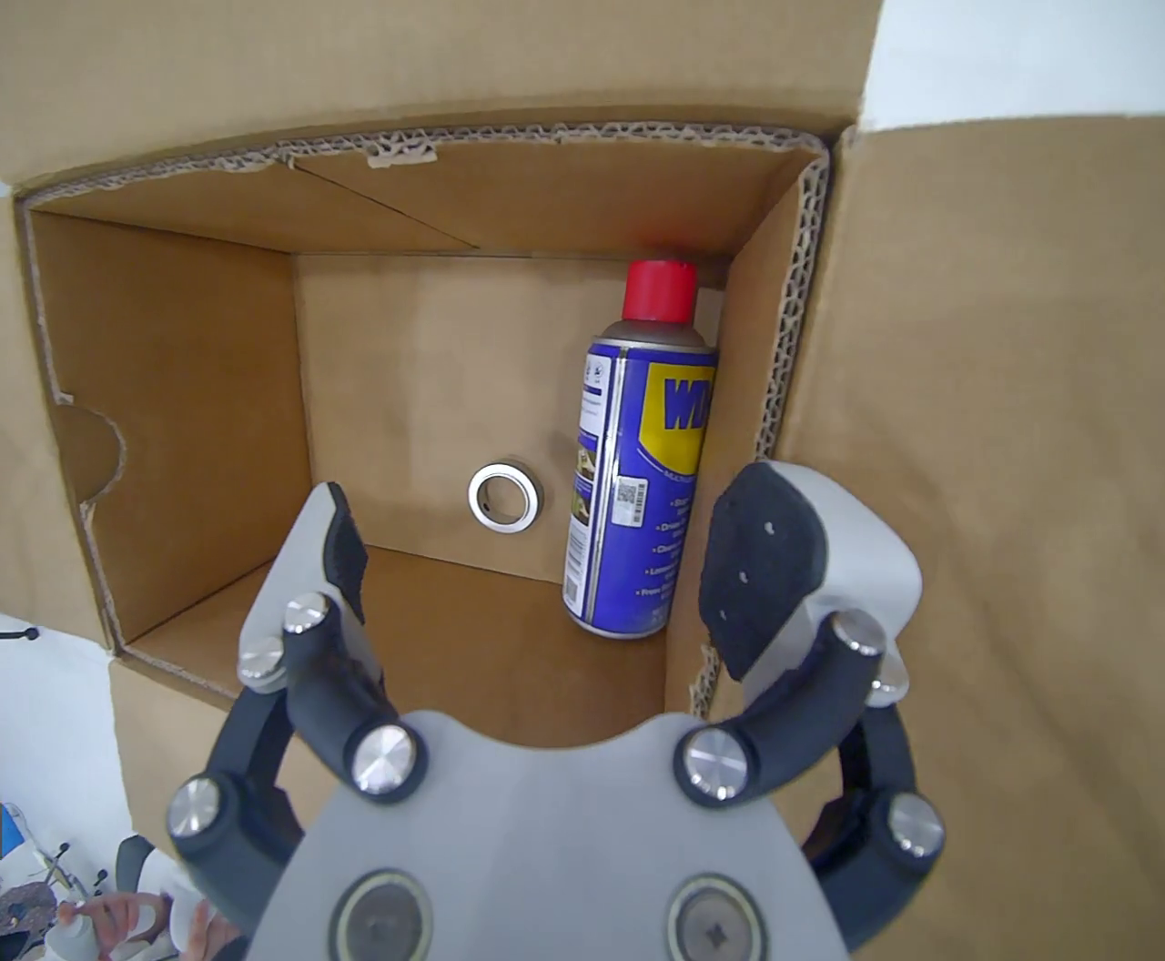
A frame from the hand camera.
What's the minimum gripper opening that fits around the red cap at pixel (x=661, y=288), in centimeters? Somewhere near 3.3 centimeters.
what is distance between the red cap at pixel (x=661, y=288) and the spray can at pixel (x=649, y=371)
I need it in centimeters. It comes to 4.2 centimeters.
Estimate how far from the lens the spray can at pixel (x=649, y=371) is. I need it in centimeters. I'd say 19.7 centimeters.
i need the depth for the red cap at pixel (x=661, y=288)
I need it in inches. Approximately 8.0 inches.
